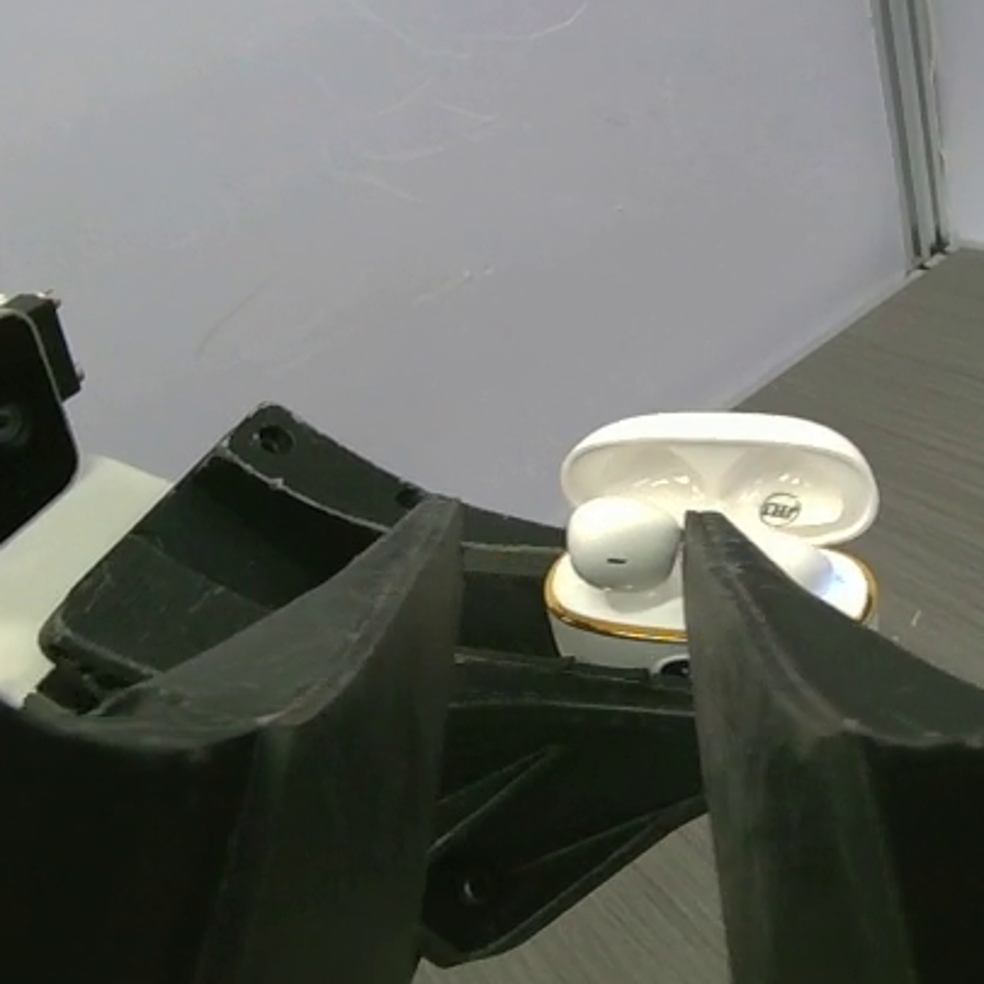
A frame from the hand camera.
Lateral offset, tool tip to the rounded cream plastic charging case at (788,474)? (in centimeters) Answer: right: 4 cm
Camera-to-white earbud at (620,540) range? (in centimeters) Answer: 15 cm
